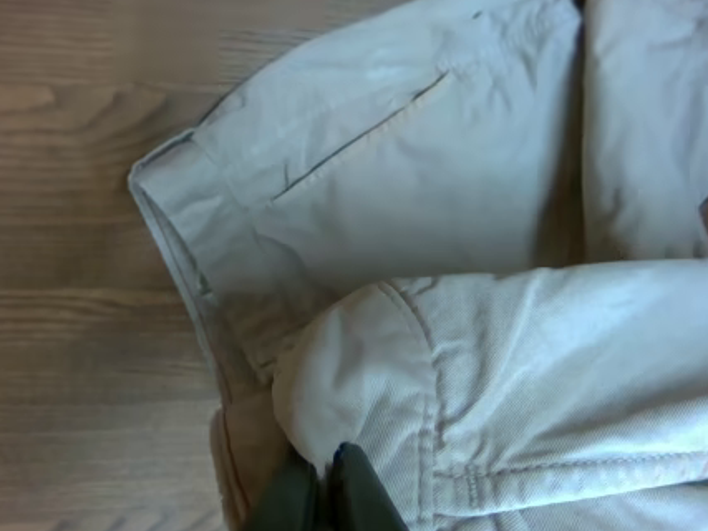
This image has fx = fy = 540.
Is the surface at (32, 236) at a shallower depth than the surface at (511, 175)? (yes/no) Yes.
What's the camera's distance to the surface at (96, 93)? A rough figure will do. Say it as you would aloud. Three hundred twenty-one millimetres.
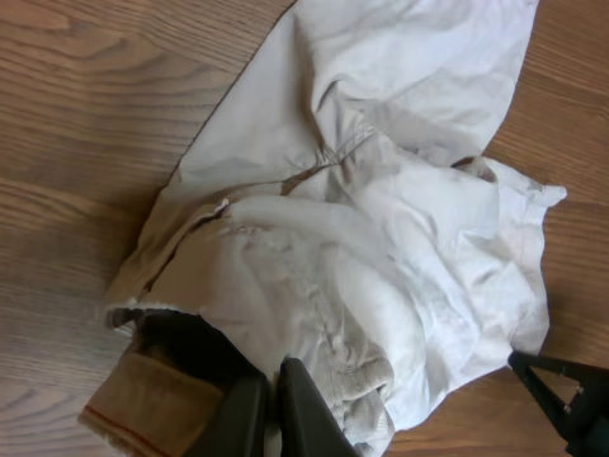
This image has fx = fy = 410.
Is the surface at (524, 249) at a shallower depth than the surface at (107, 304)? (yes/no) No.
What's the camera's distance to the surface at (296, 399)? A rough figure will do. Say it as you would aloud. Seventy millimetres.
